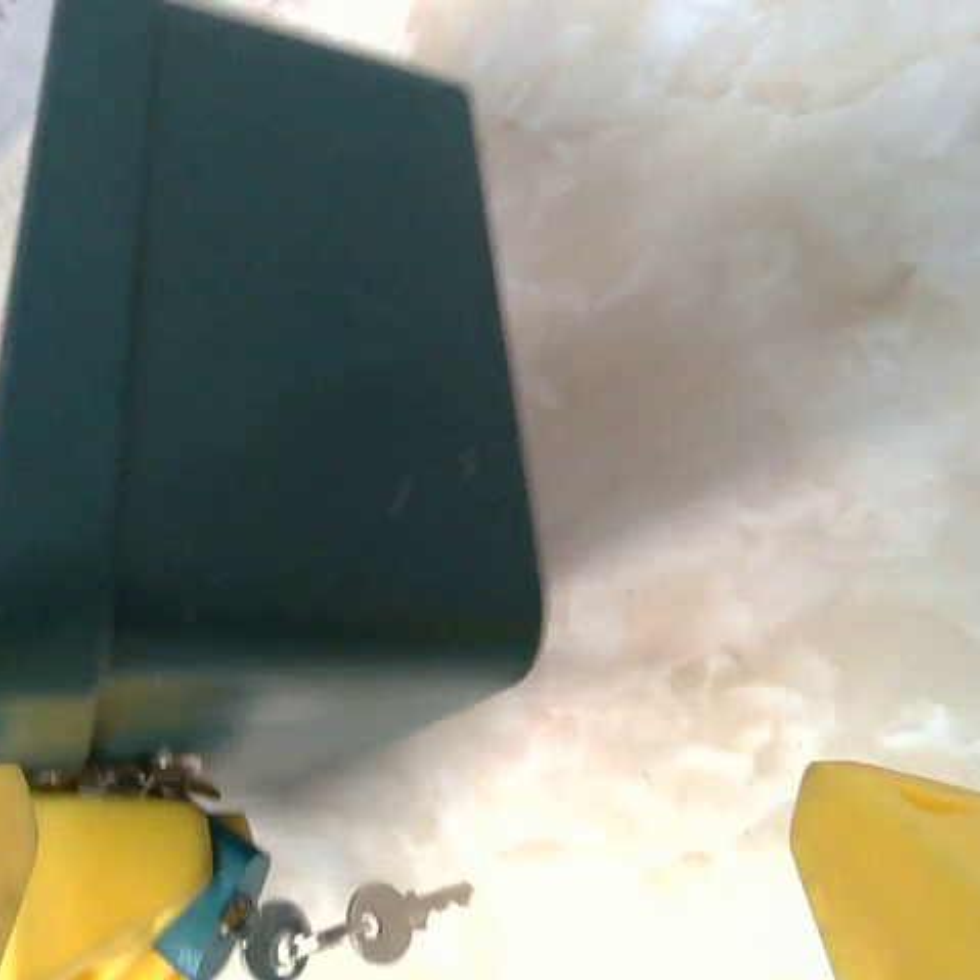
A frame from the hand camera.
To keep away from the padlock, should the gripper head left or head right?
Right.
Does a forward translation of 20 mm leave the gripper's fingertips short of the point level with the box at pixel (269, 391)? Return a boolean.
True
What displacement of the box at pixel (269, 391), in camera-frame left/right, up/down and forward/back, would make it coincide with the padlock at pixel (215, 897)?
Left: 15 mm / down: 86 mm / forward: 32 mm.
